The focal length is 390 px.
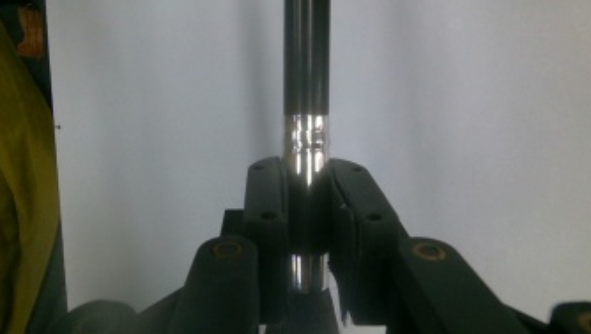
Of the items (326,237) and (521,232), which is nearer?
(326,237)

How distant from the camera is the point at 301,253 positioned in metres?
0.091

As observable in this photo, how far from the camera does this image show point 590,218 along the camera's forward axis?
171mm

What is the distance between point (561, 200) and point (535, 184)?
13 mm

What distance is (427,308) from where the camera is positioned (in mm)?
57

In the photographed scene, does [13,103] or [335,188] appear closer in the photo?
[335,188]

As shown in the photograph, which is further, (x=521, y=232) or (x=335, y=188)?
(x=521, y=232)

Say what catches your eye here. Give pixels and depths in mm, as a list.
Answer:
- stick (307, 43): 80 mm

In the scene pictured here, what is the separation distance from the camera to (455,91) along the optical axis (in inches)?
6.90

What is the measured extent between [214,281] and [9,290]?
251mm

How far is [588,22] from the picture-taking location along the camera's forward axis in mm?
176

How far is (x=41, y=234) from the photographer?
0.783 feet

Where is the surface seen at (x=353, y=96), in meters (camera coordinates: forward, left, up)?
(0.176, -0.026, 0.032)

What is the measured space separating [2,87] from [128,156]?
0.481ft

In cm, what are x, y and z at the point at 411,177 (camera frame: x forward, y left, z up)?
(17.4, -5.1, -0.5)

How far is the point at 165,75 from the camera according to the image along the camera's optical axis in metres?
0.178

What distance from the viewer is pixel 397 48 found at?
0.580 ft

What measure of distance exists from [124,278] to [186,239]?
34 mm
